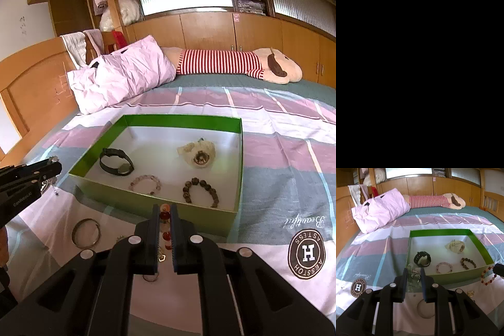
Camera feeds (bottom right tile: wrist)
Next: depth of the pink pillow at (379, 212) minus depth of the green box at (439, 231). Report lengths in centimetres. Round it. Just the number.
Answer: 18
Next: depth of the cream watch at (455, 246) minus depth of point (430, 317). Report lengths in centimetres. Round it. Just the number.
Answer: 14
Next: depth of the striped plush toy at (430, 201) minus depth of point (406, 218). Report lengths in centimetres. Round it. Just the number.
Answer: 23
Next: depth of point (464, 208) minus depth of point (373, 219). Report lengths in centimetres. Round it. Just the number.
Answer: 40
Next: depth of point (476, 223) minus depth of point (352, 224). Report lengths in centimetres. Round it. Just the number.
Answer: 9
